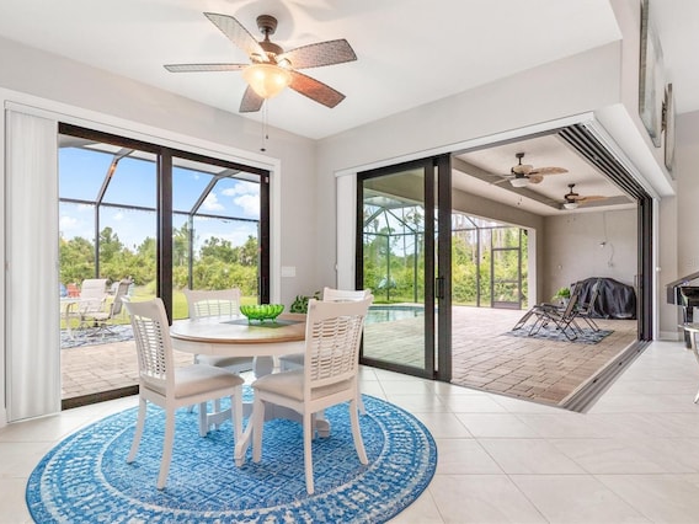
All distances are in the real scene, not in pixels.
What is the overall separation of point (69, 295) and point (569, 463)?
4.53 meters

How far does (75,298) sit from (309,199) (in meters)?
2.80

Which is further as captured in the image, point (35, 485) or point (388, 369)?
point (388, 369)

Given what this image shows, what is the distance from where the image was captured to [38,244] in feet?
9.46

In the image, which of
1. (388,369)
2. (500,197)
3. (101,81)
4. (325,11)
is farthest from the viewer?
(500,197)

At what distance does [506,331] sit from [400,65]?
5.49m

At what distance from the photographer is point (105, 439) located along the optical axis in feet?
8.19

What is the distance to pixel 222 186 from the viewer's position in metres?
4.39

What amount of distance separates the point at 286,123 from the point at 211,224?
142cm

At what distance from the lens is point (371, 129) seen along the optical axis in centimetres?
443

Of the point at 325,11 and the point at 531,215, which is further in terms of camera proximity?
the point at 531,215

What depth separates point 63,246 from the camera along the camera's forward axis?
3448 millimetres

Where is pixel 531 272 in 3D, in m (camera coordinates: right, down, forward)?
(5.05, 0.29, 11.08)

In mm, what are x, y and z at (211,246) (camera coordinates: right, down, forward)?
(-1523, -169, 4250)

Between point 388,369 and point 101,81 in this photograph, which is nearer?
point 101,81

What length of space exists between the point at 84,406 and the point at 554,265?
11.4 m

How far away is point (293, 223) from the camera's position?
476 centimetres

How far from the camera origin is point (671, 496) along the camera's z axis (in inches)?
76.5

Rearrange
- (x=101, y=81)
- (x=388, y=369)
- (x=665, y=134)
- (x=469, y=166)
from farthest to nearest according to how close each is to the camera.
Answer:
(x=469, y=166)
(x=665, y=134)
(x=388, y=369)
(x=101, y=81)

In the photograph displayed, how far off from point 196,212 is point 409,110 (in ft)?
8.20

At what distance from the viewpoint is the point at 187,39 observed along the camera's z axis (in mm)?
2803

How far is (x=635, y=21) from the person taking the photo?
321 centimetres

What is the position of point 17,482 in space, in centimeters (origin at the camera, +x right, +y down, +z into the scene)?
(-171, 114, 196)
